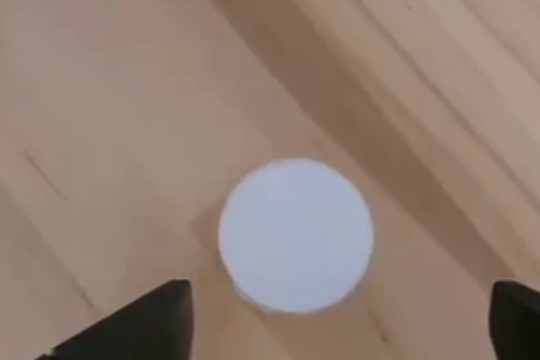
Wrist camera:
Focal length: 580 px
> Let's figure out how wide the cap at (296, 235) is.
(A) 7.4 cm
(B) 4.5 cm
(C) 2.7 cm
(B) 4.5 cm
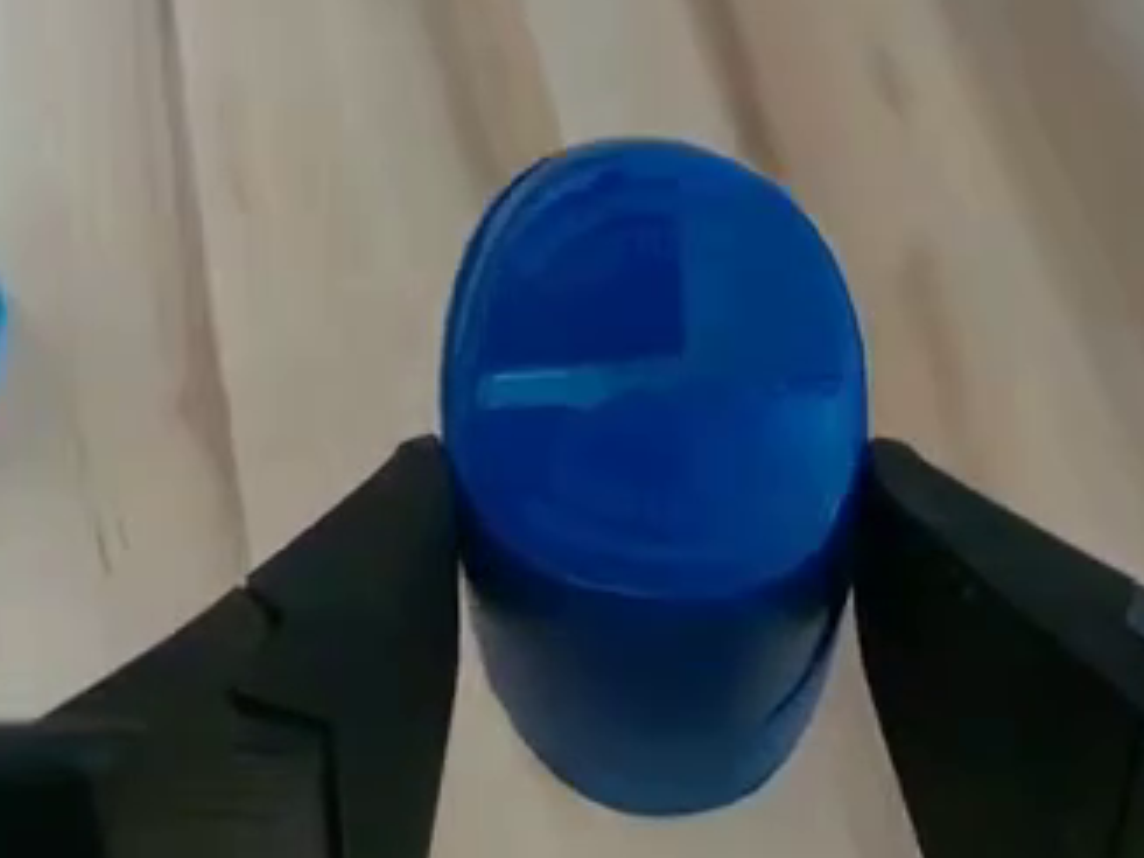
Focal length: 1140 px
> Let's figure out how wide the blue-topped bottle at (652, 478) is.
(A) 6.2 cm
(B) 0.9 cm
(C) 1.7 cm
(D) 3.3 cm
(D) 3.3 cm
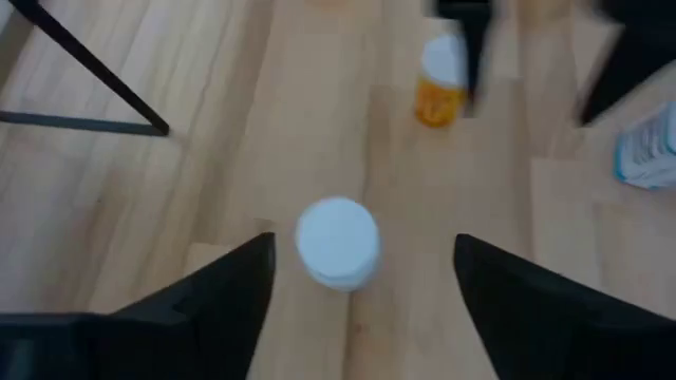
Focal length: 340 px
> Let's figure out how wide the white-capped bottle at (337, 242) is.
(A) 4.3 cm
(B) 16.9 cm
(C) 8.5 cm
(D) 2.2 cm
(A) 4.3 cm
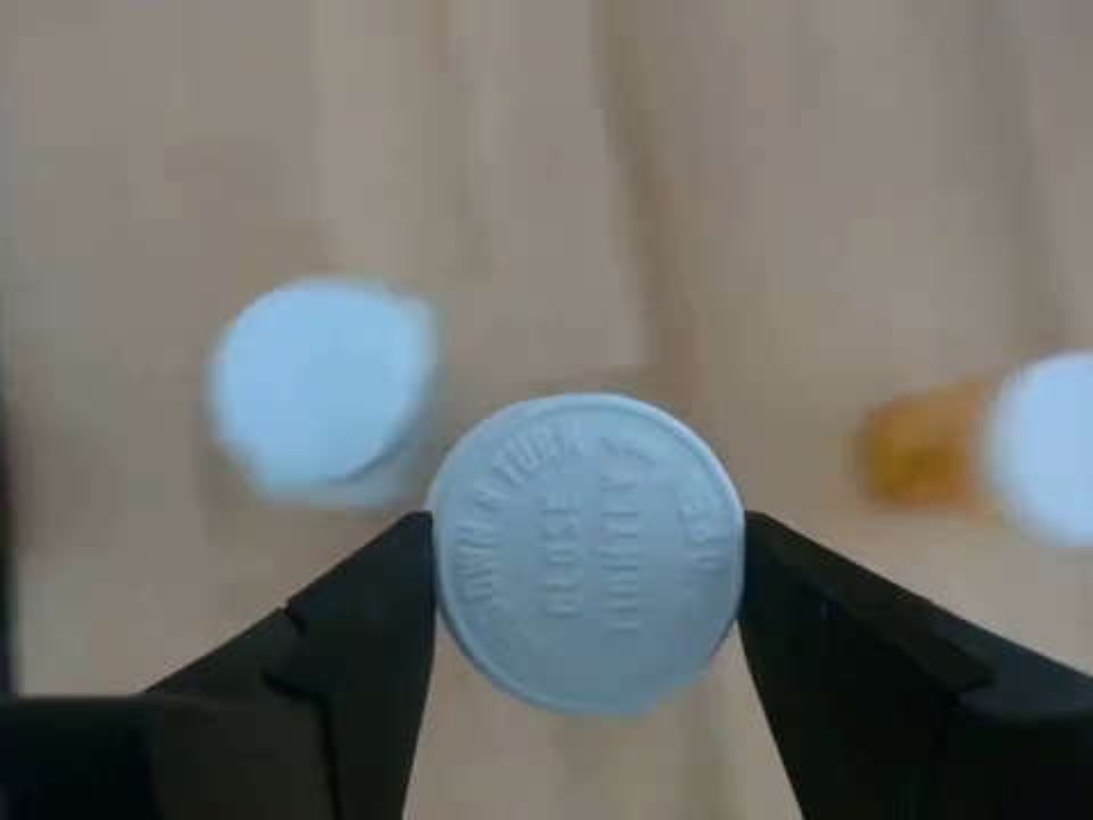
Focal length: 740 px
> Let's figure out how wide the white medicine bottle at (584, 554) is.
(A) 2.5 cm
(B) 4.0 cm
(B) 4.0 cm
